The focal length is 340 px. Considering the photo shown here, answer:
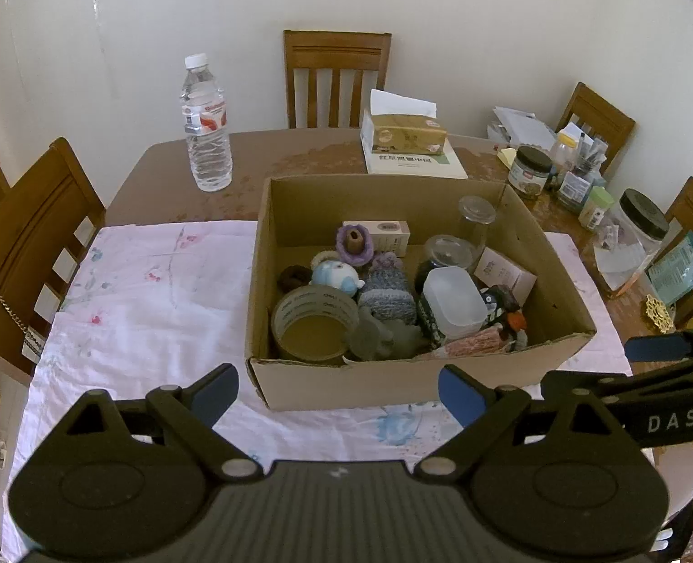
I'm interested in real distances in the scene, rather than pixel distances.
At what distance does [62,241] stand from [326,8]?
110.4 centimetres

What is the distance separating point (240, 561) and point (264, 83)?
1.38 metres

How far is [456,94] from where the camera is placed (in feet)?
3.92

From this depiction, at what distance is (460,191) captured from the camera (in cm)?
37.4

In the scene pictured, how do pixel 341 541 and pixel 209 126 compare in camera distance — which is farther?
pixel 209 126

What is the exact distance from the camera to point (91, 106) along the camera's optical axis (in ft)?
3.28

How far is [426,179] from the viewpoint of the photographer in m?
0.36

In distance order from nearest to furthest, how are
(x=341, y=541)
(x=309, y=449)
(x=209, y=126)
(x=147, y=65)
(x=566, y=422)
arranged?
1. (x=341, y=541)
2. (x=566, y=422)
3. (x=309, y=449)
4. (x=209, y=126)
5. (x=147, y=65)

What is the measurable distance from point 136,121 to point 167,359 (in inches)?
52.12

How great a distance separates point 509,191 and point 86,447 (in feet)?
1.41

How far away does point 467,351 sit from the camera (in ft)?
0.83

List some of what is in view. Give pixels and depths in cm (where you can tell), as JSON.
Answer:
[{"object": "water bottle", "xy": [205, 124]}, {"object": "book", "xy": [415, 162], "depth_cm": 54.4}, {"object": "tissue box", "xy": [406, 131], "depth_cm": 52.3}, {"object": "pink floral cloth", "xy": [152, 292], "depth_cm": 35.8}, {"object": "cardboard box", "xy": [388, 382], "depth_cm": 24.0}]

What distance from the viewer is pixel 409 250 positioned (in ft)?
1.41

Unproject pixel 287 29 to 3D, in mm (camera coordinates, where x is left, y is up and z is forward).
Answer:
(207, 912, 959)

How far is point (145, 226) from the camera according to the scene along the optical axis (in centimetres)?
43.1

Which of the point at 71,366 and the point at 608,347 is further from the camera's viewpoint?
the point at 608,347

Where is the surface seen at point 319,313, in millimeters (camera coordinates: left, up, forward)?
(28, -33, 352)

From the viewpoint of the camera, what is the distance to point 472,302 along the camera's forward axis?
11.08 inches
